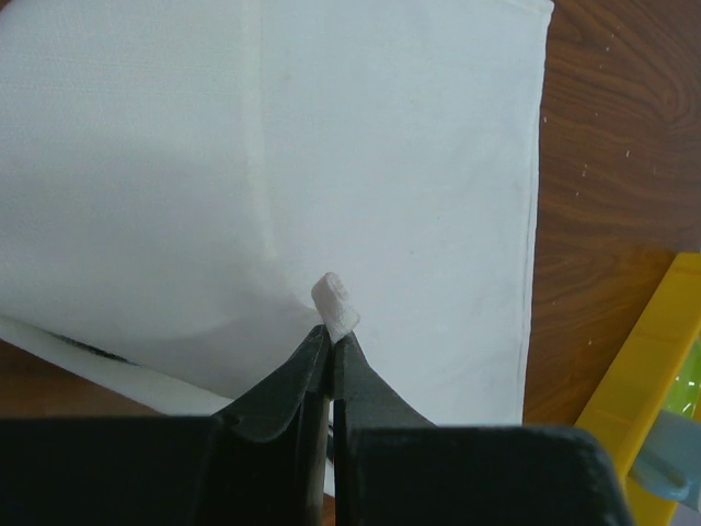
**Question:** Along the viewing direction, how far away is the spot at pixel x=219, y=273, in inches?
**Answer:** 7.0

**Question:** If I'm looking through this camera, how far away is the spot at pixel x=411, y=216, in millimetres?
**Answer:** 243

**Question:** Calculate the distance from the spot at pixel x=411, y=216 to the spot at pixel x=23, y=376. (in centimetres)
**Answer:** 18.7

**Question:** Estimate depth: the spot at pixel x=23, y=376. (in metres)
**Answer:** 0.143

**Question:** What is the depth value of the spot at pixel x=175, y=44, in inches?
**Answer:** 6.0

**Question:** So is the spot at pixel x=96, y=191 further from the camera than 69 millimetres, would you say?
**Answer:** yes

